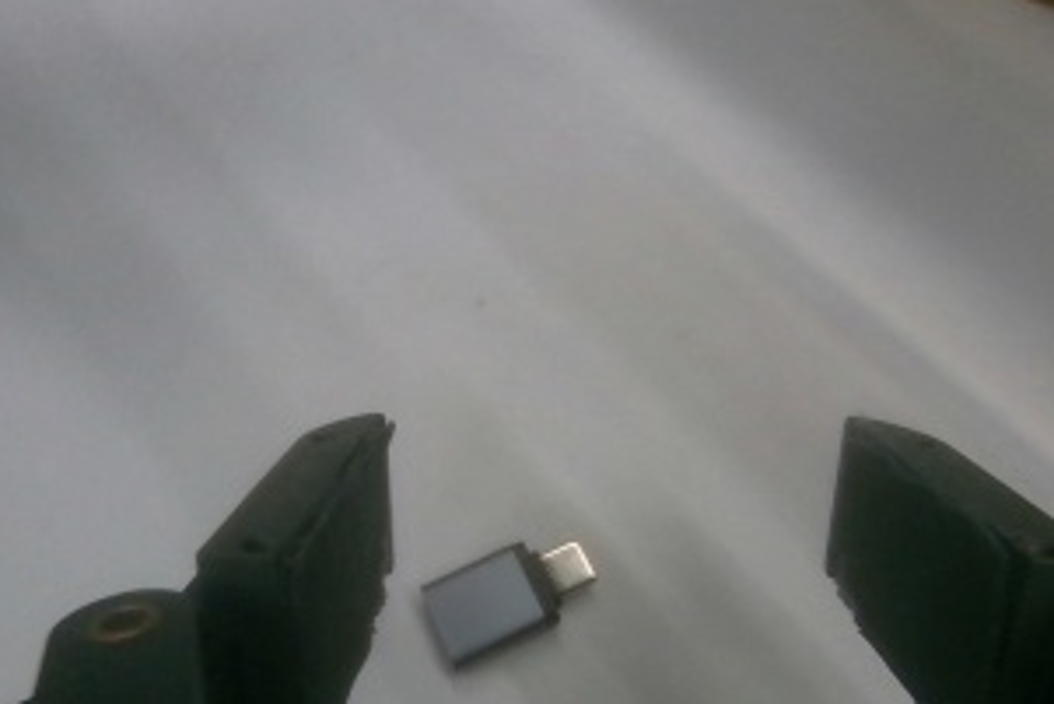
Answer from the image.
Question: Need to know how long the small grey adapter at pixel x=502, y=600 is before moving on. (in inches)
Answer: Approximately 1in.

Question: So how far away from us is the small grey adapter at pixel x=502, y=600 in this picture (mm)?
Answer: Approximately 119mm.

